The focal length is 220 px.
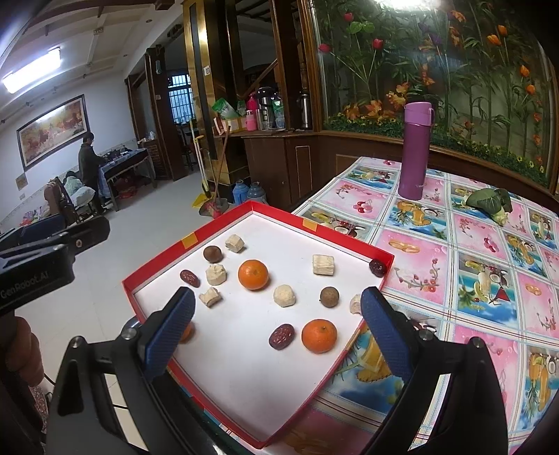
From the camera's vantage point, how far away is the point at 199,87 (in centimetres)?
175.7

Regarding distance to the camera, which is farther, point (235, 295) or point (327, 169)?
point (327, 169)

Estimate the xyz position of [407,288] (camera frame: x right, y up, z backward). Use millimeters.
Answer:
(169, -75, -235)

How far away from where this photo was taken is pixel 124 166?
2707 millimetres

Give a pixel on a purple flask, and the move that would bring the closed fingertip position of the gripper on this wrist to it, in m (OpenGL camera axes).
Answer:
(416, 151), offset (0.295, 0.206, -0.235)

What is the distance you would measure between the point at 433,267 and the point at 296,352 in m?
0.23

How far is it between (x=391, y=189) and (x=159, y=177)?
413.1 centimetres

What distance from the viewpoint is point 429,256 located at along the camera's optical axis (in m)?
0.27

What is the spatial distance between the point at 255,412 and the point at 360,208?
1.277ft

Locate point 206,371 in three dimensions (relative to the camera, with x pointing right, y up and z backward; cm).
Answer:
(-6.9, -13.8, -17.0)

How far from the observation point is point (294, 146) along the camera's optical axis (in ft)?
4.80

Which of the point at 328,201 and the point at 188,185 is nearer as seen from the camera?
the point at 328,201

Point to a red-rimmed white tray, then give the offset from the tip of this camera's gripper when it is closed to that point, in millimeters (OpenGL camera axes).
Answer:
(224, 217), offset (-90, 59, -225)

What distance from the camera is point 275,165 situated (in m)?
1.60

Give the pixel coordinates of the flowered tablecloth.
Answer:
(472, 266)

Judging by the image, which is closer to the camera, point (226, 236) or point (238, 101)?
point (226, 236)

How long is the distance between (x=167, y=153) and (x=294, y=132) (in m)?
2.70

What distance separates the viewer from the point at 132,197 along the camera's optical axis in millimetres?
3081

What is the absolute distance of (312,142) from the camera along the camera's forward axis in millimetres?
1448

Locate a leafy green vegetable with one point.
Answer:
(489,203)

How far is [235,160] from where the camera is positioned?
211.8 cm
